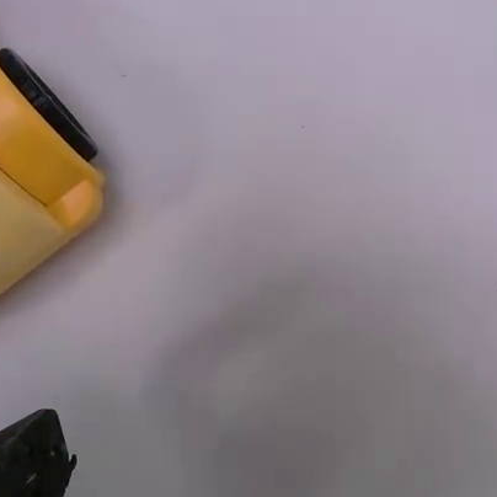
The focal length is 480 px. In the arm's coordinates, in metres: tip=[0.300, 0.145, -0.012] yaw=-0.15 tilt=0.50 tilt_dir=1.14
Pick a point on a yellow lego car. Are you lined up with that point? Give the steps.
Yellow lego car: at (3, 185)
Where the gripper would land: (285, 397)
Gap right in the image ≈ -0.052 m
Gap up in the image ≈ 0.047 m
Image right, in the arm's axes = (cos(yaw), sin(yaw)) = (cos(-0.15), sin(-0.15)) = (0.989, -0.149)
Image up, in the arm's axes = (-sin(yaw), cos(yaw)) = (0.149, 0.989)
Move = gap right * image right + gap up * image up = -0.052 * (0.989, -0.149) + 0.047 * (0.149, 0.989) = (-0.044, 0.054) m
Goal = tip + move = (0.300, 0.145) + (-0.044, 0.054) = (0.256, 0.199) m
Length of the move = sqrt((-0.044)^2 + 0.054^2) = 0.070 m
Lined up (within 0.02 m)? 0.070 >= 0.02, so no
